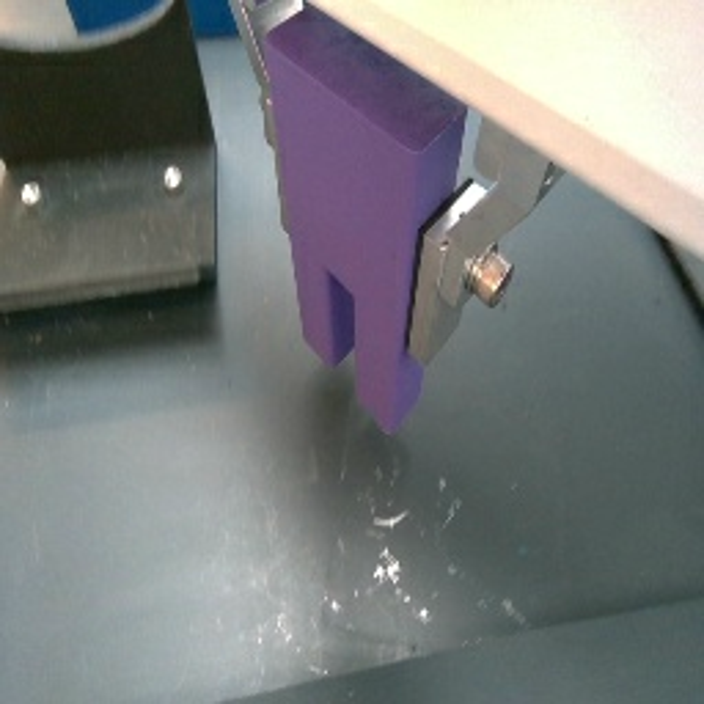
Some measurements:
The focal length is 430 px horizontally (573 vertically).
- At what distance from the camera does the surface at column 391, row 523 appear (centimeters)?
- 18.0 cm
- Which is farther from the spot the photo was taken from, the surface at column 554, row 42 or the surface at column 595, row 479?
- the surface at column 595, row 479
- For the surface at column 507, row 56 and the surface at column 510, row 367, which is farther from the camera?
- the surface at column 510, row 367
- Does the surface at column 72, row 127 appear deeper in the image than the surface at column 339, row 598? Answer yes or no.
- yes
